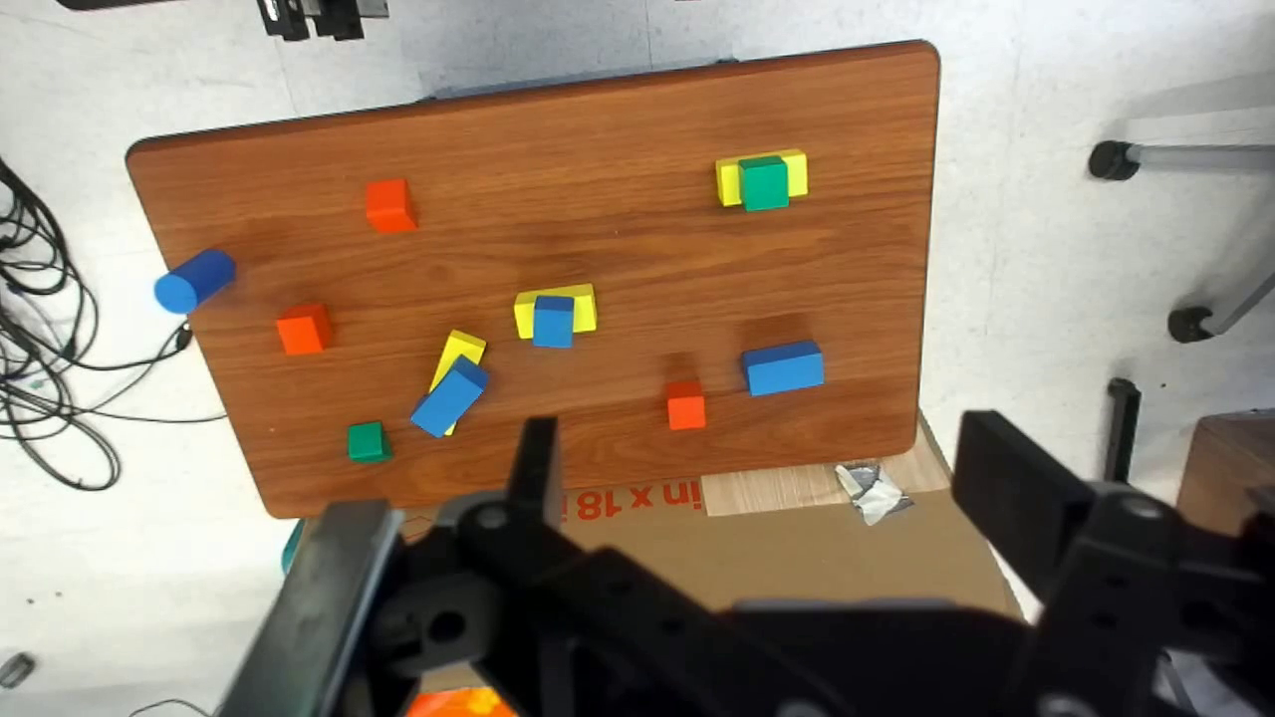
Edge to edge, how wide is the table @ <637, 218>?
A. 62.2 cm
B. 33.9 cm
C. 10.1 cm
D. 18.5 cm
B
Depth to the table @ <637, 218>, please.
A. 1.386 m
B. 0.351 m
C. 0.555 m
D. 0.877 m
C
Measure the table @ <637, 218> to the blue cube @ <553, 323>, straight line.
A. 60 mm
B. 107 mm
B
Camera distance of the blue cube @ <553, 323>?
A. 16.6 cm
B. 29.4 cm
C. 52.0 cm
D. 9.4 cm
C
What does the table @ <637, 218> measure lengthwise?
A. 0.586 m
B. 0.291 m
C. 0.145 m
A
